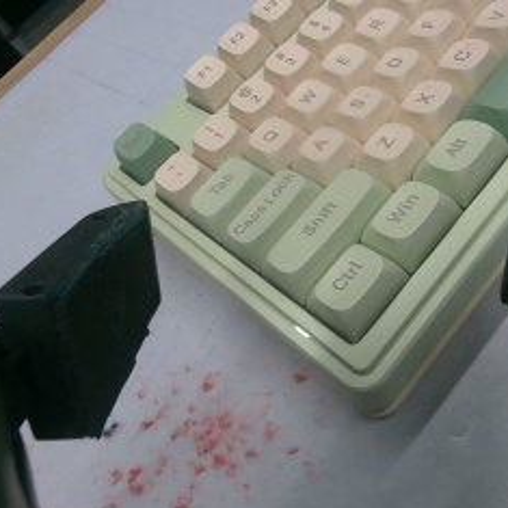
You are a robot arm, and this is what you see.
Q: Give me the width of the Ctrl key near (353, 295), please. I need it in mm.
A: 22
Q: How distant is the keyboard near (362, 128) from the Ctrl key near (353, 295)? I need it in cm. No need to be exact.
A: 6
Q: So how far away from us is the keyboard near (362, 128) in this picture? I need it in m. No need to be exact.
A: 0.14
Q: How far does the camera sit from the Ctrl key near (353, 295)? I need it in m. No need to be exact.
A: 0.12
